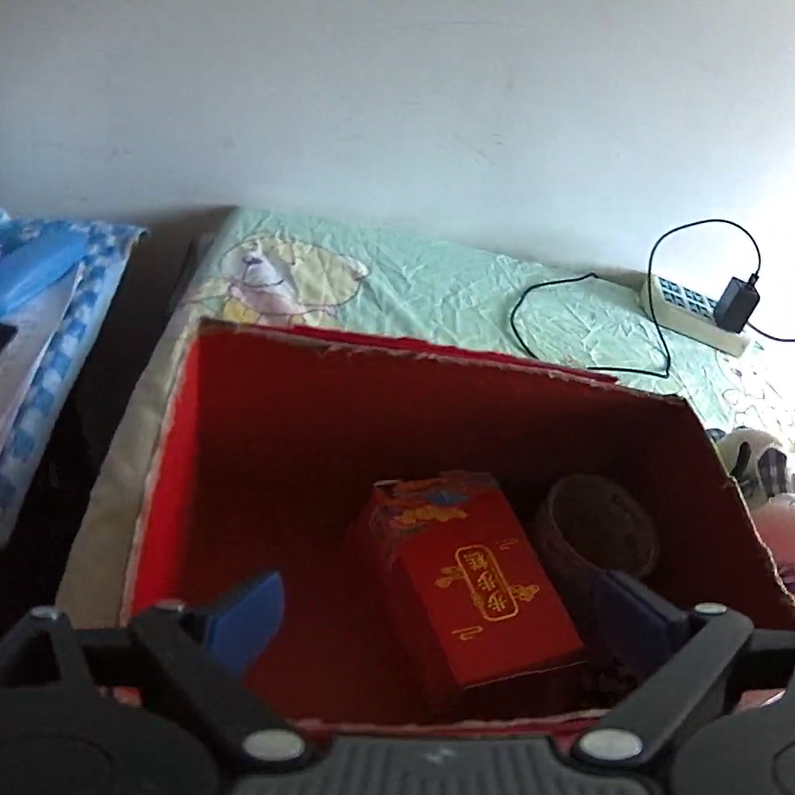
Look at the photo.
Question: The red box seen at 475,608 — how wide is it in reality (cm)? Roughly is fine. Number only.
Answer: 9

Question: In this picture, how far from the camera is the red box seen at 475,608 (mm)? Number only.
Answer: 290

